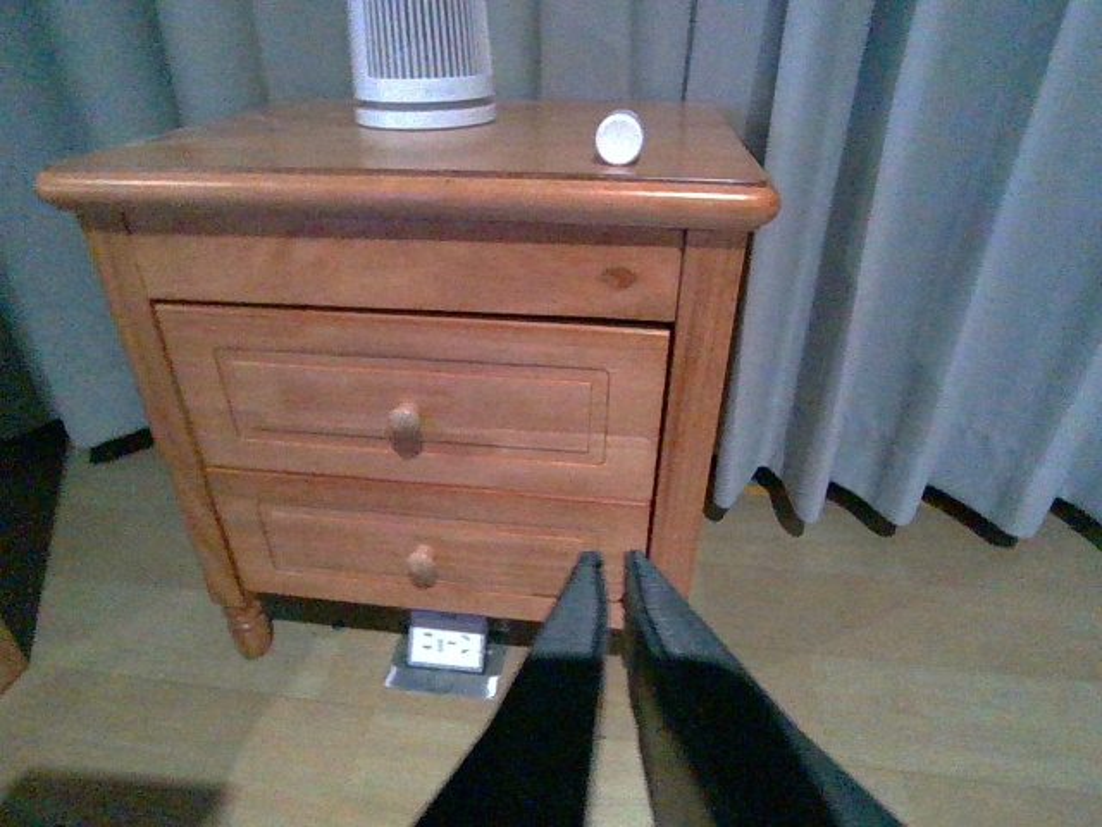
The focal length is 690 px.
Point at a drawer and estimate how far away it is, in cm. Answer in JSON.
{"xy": [410, 402], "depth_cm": 53.2}
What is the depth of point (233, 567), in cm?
66.4
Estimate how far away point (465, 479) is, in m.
0.565
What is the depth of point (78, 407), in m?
0.989
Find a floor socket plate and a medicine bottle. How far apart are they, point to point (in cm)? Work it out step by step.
Floor socket plate: pixel (450, 648), depth: about 71.4 cm
Medicine bottle: pixel (619, 136), depth: about 44.1 cm
Offset across the image: about 44.6 cm
Depth offset = 71.4 - 44.1 = 27.3 cm
Straight-line distance = sqrt(offset across the image^2 + depth offset^2) = sqrt(44.6^2 + 27.3^2) = 52.3 cm
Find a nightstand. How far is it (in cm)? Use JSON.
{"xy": [724, 345], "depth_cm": 47.2}
